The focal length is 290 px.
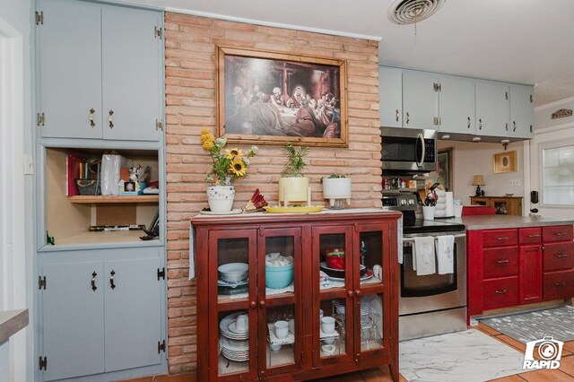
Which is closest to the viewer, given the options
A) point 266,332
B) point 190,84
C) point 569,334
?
point 266,332

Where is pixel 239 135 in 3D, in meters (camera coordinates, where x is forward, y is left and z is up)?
(2.14, 0.35, 0.41)

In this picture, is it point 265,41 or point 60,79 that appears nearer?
point 60,79

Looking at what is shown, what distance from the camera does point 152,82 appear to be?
6.64 ft

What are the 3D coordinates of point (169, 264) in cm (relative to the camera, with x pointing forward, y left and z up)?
(205, 83, -52)

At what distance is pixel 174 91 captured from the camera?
206 centimetres

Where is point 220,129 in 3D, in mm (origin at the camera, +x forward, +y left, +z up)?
(2096, 482, 443)

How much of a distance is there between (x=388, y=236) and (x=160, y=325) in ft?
5.54

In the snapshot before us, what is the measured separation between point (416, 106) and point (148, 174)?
104 inches

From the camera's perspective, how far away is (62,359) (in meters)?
1.86

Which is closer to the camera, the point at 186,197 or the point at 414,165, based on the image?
the point at 186,197

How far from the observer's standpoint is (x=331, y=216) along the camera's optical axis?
5.97ft

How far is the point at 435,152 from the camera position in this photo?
9.86 feet

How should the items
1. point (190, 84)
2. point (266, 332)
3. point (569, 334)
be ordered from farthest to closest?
point (569, 334)
point (190, 84)
point (266, 332)

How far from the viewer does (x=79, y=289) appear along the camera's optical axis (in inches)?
74.3

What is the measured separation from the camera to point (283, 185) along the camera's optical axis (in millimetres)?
2008

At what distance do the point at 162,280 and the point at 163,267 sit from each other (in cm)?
9

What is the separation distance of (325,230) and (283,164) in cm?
68

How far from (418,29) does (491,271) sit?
2.30 metres

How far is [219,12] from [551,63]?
330 cm

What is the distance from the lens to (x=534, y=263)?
9.75ft

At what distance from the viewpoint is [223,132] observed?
2100mm

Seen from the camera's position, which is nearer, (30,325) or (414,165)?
(30,325)
